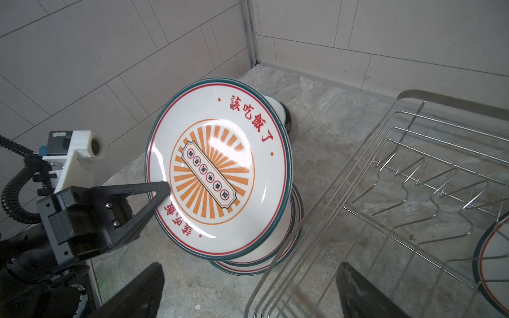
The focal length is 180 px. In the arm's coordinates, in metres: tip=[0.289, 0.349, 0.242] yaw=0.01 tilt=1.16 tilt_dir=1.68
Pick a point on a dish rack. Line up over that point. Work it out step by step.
Dish rack: at (400, 217)
Going straight down, the gripper lands at: (277, 306)
Gap right in the image ≈ 0.214 m
Gap up in the image ≈ 0.105 m
Image right, in the arm's axes = (cos(yaw), sin(yaw)) = (cos(0.01), sin(0.01)) = (1.000, 0.010)
Image up, in the arm's axes = (-sin(yaw), cos(yaw)) = (-0.010, 1.000)
Move = gap right × image right + gap up × image up = 0.214 × (1.000, 0.010) + 0.105 × (-0.010, 1.000) = (0.213, 0.107) m
Goal = tip + move = (0.289, 0.349) + (0.213, 0.107) = (0.502, 0.456) m
Distance to move = √(0.213² + 0.107²) = 0.238 m
Lined up already (within 0.02 m)? 0.238 ≥ 0.02, so no
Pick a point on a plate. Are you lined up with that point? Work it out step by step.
Plate: at (220, 151)
Going straight down, the gripper lands at: (277, 306)
Gap right in the image ≈ -0.034 m
Gap up in the image ≈ 0.122 m
Image right, in the arm's axes = (cos(yaw), sin(yaw)) = (cos(0.01), sin(0.01)) = (1.000, 0.010)
Image up, in the arm's axes = (-sin(yaw), cos(yaw)) = (-0.010, 1.000)
Move = gap right × image right + gap up × image up = -0.034 × (1.000, 0.010) + 0.122 × (-0.010, 1.000) = (-0.035, 0.122) m
Goal = tip + move = (0.289, 0.349) + (-0.035, 0.122) = (0.254, 0.471) m
Distance to move = √((-0.035)² + 0.122²) = 0.127 m
Lined up (within 0.02 m)? 0.127 ≥ 0.02, so no
